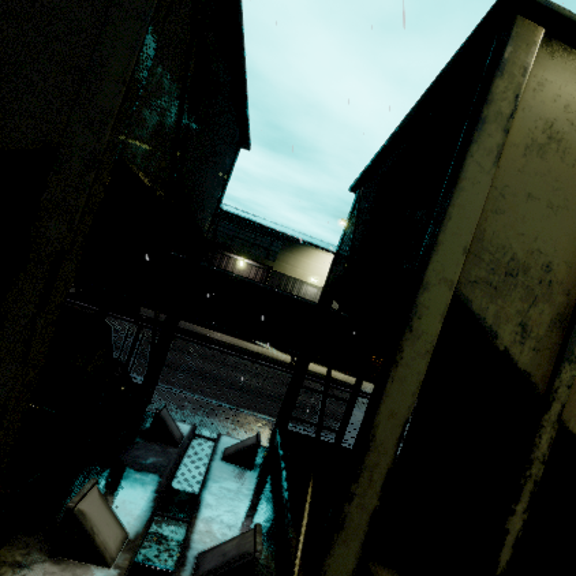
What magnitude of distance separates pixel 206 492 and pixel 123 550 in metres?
0.93

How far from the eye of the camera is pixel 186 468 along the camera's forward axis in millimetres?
6700

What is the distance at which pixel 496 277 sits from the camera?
1.72 meters

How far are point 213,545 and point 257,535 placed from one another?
0.41 m

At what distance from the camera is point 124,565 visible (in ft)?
6.85

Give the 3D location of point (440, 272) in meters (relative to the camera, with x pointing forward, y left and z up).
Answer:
(1.69, -0.61, 0.06)

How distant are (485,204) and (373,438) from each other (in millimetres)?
1042

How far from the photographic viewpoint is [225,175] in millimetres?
4352

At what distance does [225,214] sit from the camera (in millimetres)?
31357

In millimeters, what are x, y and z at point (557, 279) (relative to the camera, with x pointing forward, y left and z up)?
(1734, -1131, 36)

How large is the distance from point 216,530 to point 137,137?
2.22 meters

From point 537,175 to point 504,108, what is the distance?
0.98ft

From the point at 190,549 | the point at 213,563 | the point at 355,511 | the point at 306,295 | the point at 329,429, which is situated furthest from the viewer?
the point at 306,295

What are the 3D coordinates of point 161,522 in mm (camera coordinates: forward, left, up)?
(5639, 1614, -3050)

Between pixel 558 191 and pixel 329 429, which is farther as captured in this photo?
pixel 329 429

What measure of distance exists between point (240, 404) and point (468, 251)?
38.8 feet

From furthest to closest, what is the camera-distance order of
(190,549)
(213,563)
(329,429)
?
1. (329,429)
2. (190,549)
3. (213,563)

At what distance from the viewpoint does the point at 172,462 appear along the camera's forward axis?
3.41 metres

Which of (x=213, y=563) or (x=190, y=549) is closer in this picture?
(x=213, y=563)

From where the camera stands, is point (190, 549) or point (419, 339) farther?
point (190, 549)

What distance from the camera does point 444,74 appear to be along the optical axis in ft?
7.43

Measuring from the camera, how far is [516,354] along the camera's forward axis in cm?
171

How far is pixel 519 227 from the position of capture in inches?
68.1
